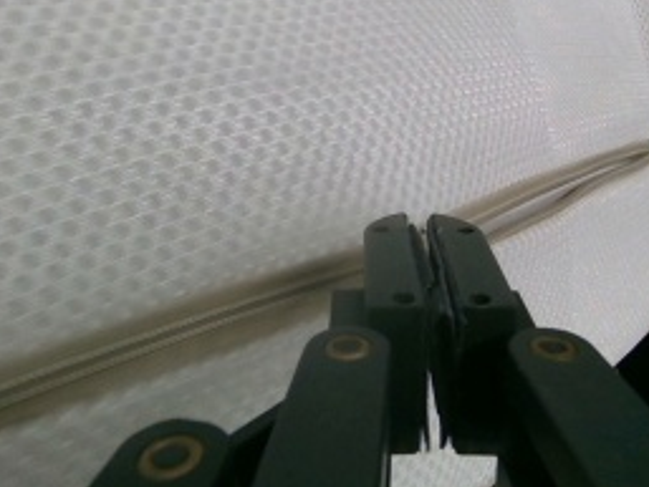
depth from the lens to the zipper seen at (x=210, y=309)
137 mm
